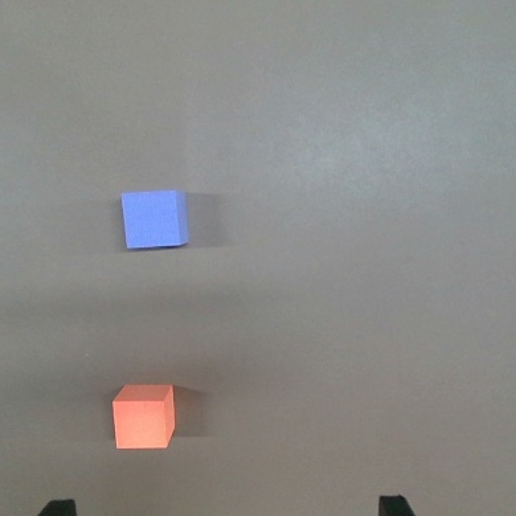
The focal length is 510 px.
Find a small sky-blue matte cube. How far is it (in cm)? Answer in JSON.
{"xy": [155, 215], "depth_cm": 55.6}
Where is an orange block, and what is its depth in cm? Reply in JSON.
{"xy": [143, 406], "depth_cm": 60.7}
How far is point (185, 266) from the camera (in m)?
0.628
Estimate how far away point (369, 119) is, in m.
0.586
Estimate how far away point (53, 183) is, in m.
0.610
